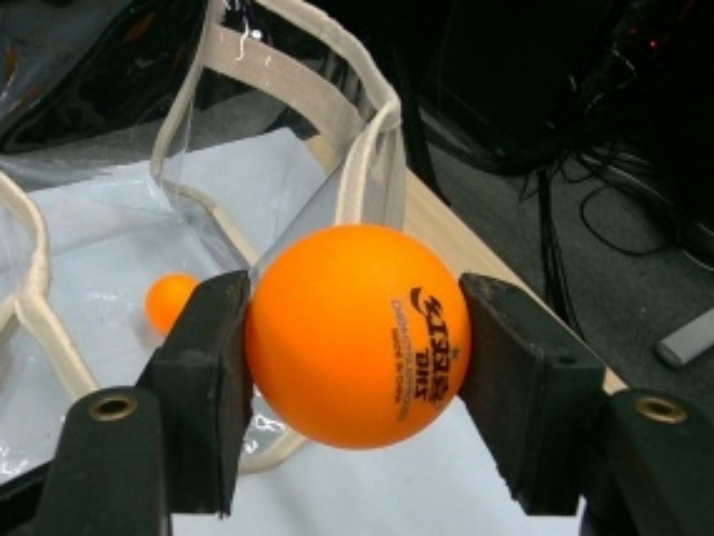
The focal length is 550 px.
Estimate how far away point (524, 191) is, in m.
1.547
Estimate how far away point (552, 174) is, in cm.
159.5
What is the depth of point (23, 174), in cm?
33.7
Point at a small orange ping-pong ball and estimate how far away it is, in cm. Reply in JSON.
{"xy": [169, 294], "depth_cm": 33.8}
